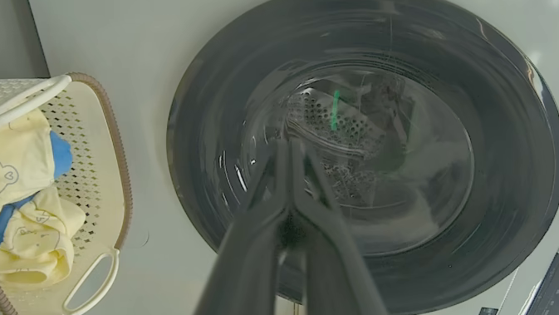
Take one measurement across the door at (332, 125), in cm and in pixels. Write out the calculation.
Actual size ≈ 47.7 cm
Endpoints: (186, 70), (554, 209)
Apparent size = √((554 - 186)² + (209 - 70)²) = 393 px
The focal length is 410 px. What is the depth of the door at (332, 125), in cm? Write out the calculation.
Distance = focal length · actual size / apparent size = 410 · 47.7 / 393 = 49.8 cm
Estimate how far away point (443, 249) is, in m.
0.563
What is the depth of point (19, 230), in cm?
50.9
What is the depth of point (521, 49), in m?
0.431
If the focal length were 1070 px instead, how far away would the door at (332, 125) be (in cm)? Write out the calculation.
Distance = focal length · actual size / apparent size = 1070 · 47.7 / 393 = 129.9 cm
